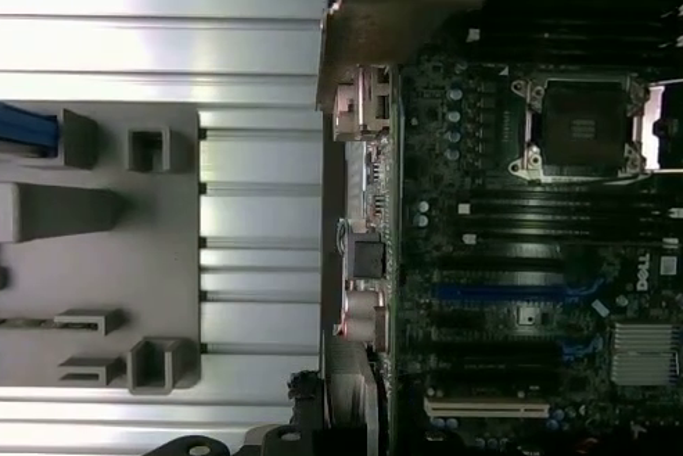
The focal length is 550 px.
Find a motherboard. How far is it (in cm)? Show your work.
Position in the image: (567, 168)
Edges: (566, 3), (566, 430)
Apparent size = 430 - 3 = 427 px
Real size ~ 29.9 cm
Depth = focal length * real size / apparent size = 550 * 29.9 / 427 = 38.5 cm
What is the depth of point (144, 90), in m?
0.393
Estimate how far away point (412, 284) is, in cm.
38.5
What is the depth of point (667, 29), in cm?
36.7
